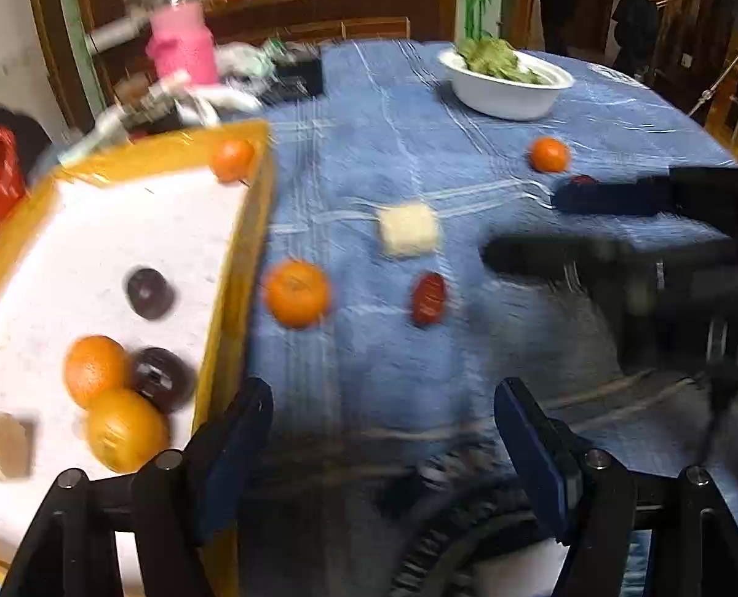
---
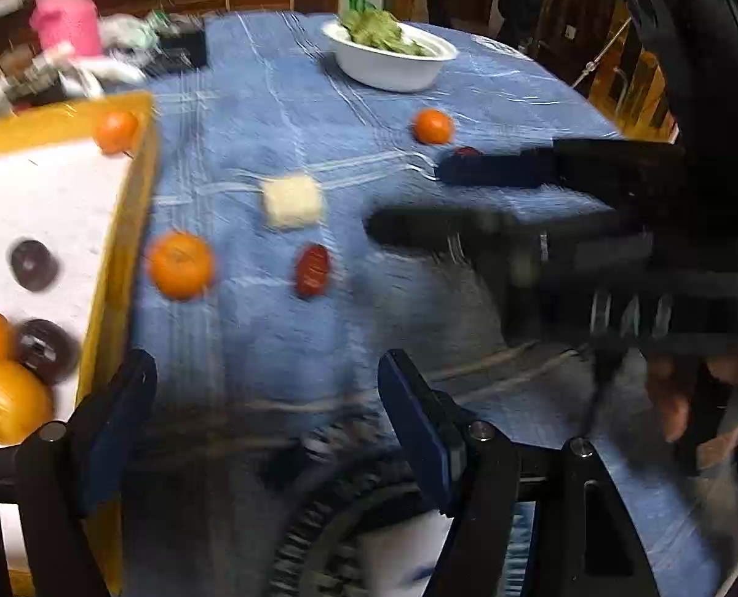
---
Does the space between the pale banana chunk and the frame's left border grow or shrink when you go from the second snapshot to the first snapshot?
grow
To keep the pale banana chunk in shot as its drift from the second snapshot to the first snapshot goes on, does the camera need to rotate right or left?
right
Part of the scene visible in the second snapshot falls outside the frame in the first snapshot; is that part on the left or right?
right
